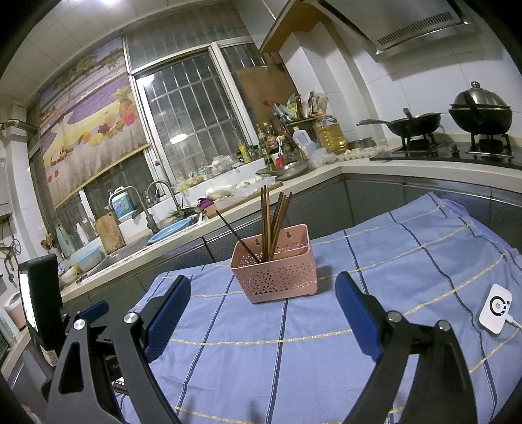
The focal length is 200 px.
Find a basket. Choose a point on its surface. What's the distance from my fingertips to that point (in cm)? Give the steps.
Where the fingertips would meet: at (264, 278), depth ≈ 12.9 cm
Basket: at (276, 270), depth ≈ 37.2 cm
Forward = object depth − fingertip depth = 37.2 − 12.9 = 24.3 cm
Right of the fingertips ≈ 2.5 cm
Down from the fingertips ≈ 5.3 cm
Straight-line distance = √(forward² + right² + down²) = √(24.3² + 2.5² + 5.3²) = 25.0 cm
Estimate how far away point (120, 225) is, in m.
1.143
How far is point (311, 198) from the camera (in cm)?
93.4
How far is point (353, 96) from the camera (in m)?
1.051
